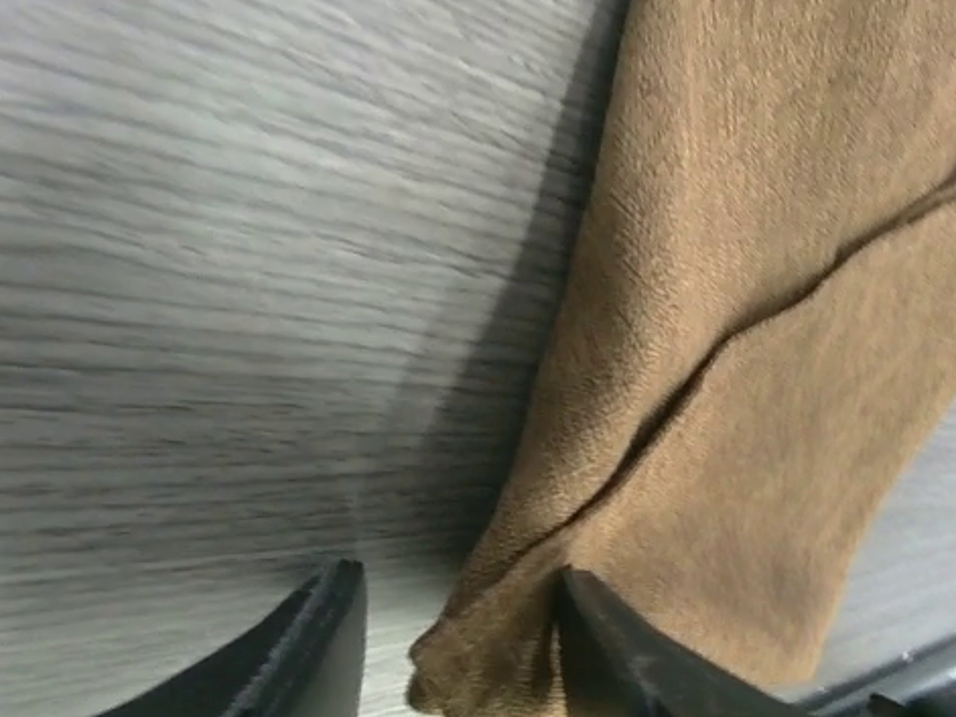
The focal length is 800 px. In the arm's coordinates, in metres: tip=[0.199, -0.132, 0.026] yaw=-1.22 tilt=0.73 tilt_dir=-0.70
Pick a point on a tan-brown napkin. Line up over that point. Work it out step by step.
Tan-brown napkin: at (847, 173)
Where the gripper would land: (459, 575)
Offset right in the image ≈ 0.125 m
Offset up in the image ≈ 0.057 m
Image right, in the arm's axes = (cos(yaw), sin(yaw)) = (cos(-1.22), sin(-1.22)) = (0.344, -0.939)
Image up, in the arm's axes = (-sin(yaw), cos(yaw)) = (0.939, 0.344)
Move = offset right × image right + offset up × image up = 0.125 × (0.344, -0.939) + 0.057 × (0.939, 0.344) = (0.097, -0.098) m
Target = tip + move = (0.199, -0.132) + (0.097, -0.098) = (0.296, -0.230) m
Distance to move = √(0.097² + (-0.098)²) = 0.138 m
Lined up already (within 0.02 m)? 0.138 ≥ 0.02, so no
